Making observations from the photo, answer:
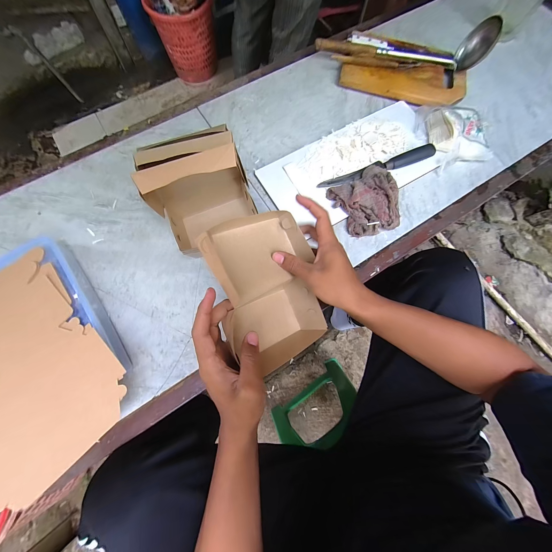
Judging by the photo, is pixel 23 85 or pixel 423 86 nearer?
pixel 423 86

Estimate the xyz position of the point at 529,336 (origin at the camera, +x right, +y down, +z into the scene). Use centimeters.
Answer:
(115.8, 27.4, 106.8)

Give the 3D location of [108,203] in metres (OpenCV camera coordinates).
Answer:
(-0.336, -0.146, 0.471)

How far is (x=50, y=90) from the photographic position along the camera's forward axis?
1.215 m

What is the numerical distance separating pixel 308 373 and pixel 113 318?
78.5 cm

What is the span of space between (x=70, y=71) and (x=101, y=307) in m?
1.585

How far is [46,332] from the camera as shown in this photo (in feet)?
1.148

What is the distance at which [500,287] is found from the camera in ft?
3.775

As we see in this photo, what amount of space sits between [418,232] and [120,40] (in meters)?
1.782

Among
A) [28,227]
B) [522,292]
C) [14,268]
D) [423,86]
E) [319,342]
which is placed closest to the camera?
[14,268]

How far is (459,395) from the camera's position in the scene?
0.373 meters

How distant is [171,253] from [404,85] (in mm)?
643

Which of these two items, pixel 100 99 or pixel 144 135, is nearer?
pixel 144 135

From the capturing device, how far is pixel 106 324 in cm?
40.8

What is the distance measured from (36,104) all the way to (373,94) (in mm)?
1686

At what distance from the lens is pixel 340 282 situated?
302mm

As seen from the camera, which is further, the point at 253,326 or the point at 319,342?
the point at 319,342

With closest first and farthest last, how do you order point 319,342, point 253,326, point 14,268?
1. point 253,326
2. point 14,268
3. point 319,342

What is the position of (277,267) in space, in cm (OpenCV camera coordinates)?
(0.2, -1.2, 33.2)

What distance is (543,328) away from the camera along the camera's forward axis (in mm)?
1106

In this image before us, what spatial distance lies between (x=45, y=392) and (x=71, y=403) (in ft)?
0.143

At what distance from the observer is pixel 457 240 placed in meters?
1.186

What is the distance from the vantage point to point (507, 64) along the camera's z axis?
0.587 m
